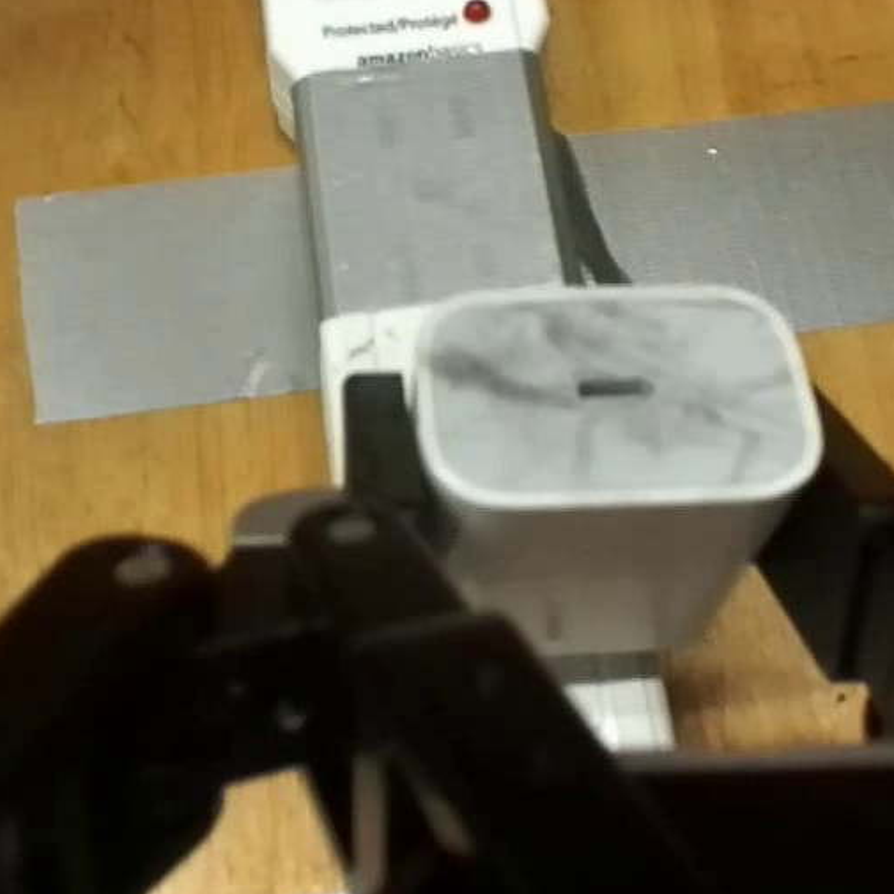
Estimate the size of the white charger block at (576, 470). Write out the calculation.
Real span ≈ 4.1 cm
Edges: (430, 475), (817, 462)
Span in the image = √((817 − 430)² + (475 − 462)²) = 387 px
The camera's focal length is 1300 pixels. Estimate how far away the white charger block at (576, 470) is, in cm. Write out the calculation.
Distance from the camera = focal length × real span / span in the image = 1300 × 4.1 / 387 = 13.8 cm
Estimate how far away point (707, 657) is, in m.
0.210
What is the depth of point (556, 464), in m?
0.137
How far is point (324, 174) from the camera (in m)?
0.219
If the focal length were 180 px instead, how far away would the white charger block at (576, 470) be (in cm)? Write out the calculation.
Distance from the camera = focal length × real span / span in the image = 180 × 4.1 / 387 = 1.9 cm
